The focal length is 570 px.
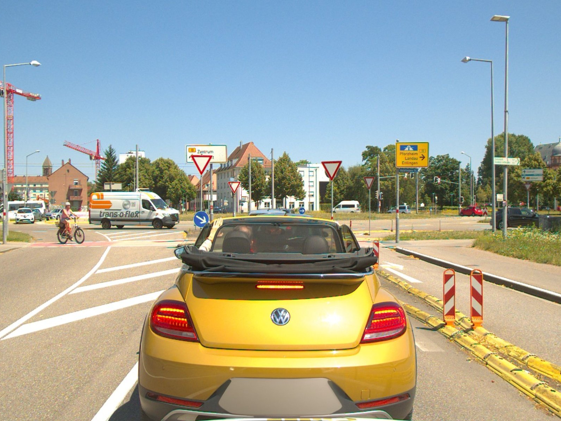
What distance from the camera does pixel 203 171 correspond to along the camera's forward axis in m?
21.3

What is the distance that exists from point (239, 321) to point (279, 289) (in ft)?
1.03

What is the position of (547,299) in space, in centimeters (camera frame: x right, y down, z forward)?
(471, 150, 996)

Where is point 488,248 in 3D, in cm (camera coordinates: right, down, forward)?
(711, 124, 1932)

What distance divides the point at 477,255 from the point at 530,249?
5.45 ft

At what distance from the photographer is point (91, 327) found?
24.1 ft

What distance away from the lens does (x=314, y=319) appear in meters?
3.30

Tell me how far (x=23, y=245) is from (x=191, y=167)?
1122cm

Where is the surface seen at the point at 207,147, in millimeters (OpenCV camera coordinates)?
(-3302, -2701, 25399)

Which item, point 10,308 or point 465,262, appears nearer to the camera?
point 10,308

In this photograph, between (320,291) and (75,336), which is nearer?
(320,291)

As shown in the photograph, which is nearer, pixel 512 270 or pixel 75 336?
pixel 75 336

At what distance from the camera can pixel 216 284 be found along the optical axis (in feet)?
11.4

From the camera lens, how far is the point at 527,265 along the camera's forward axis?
1418 cm

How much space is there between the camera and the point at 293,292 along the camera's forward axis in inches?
136

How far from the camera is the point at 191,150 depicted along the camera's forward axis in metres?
25.3

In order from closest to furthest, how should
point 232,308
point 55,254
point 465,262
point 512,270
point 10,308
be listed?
point 232,308 → point 10,308 → point 512,270 → point 465,262 → point 55,254

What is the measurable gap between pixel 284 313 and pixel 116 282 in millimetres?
9246

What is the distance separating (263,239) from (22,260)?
16549 mm

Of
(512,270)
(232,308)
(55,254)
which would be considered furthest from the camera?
(55,254)

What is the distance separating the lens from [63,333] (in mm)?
7163

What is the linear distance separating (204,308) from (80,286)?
921 cm

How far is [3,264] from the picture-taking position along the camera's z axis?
1746 centimetres
